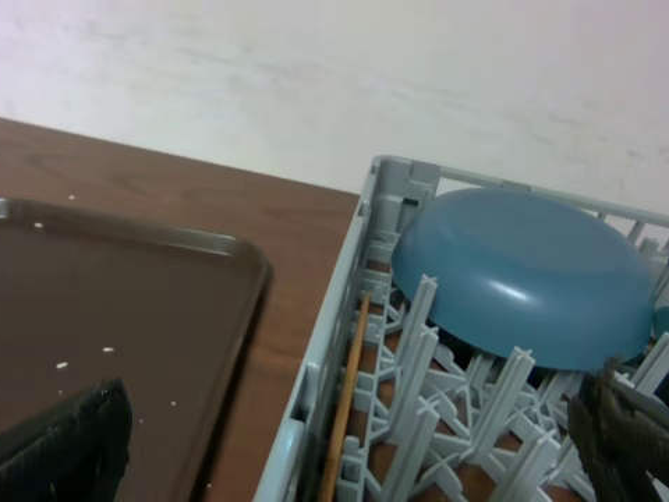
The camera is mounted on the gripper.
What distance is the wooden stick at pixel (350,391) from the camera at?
29.6cm
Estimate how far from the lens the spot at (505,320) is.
28.4cm
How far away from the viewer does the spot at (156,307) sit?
36.2cm
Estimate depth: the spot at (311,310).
39.2cm
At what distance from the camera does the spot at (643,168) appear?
55.1cm
